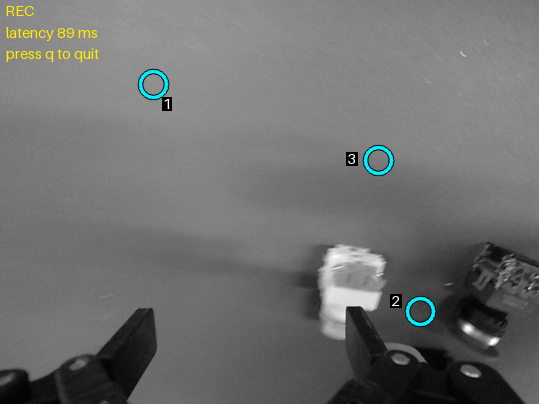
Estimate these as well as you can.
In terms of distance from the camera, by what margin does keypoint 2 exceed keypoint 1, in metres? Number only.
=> 0.047
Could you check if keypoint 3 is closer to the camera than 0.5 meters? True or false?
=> True
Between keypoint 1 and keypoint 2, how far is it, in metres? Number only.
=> 0.260
